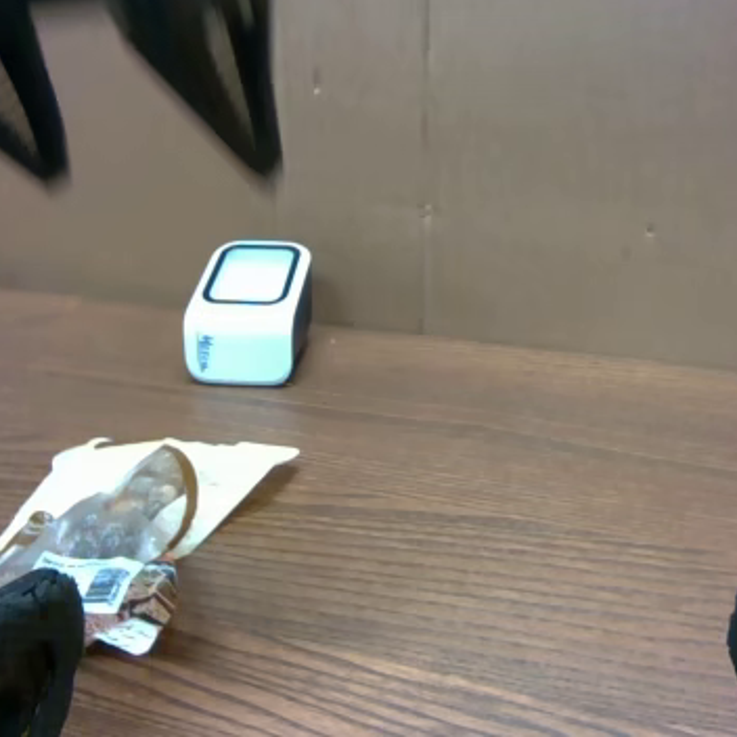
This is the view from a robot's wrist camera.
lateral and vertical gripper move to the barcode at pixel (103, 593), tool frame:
13.7 cm left and 14.9 cm down
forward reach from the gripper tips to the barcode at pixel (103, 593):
15.7 cm
